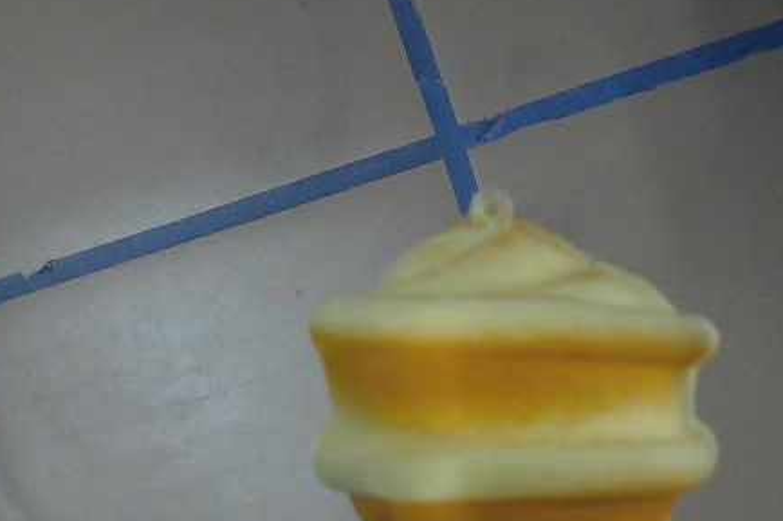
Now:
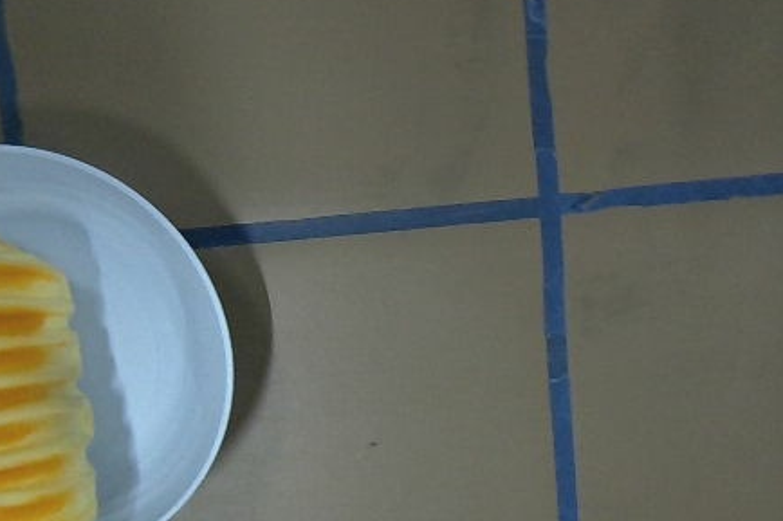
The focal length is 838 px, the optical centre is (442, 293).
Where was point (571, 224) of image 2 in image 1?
[480, 158]
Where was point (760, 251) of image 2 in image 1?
[703, 139]
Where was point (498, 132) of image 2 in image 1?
[371, 72]
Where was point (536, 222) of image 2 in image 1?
[441, 164]
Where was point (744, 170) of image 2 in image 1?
[665, 49]
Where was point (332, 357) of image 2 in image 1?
[257, 359]
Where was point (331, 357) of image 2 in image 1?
[255, 359]
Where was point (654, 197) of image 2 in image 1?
[567, 105]
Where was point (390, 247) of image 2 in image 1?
[285, 229]
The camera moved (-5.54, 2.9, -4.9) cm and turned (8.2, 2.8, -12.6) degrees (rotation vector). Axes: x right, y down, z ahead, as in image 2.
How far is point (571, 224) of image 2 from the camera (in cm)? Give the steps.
Same point in image 1: (480, 158)
Lens distortion: small
Without the rotation = (480, 158) rotated by (-8.2, -2.8, 12.6) degrees = (454, 285)
Parallax in x = 454 - 571 = -117 px
Pixels from centre = 454 - 442 = 12 px
Depth = (focal length × move right - pixels from centre × move ahead) / parallax = (838 × (-5.54) - 12 × (-4.9)) / (-117) = (-4642.52 - (-58.8)) / (-117) = -4583.72 / (-117) = 39.2 cm
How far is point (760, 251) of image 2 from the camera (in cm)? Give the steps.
Same point in image 1: (703, 139)
Lens distortion: small
Without the rotation = (703, 139) rotated by (-8.2, -2.8, 12.6) degrees = (670, 315)
Parallax in x = 670 - 760 = -90 px
Pixels from centre = 670 - 442 = 228 px
Depth = (focal length × move right - pixels from centre × move ahead) / parallax = (838 × (-5.54) - 228 × (-4.9)) / (-90) = (-4642.52 - (-1117.2)) / (-90) = -3525.32 / (-90) = 39.2 cm
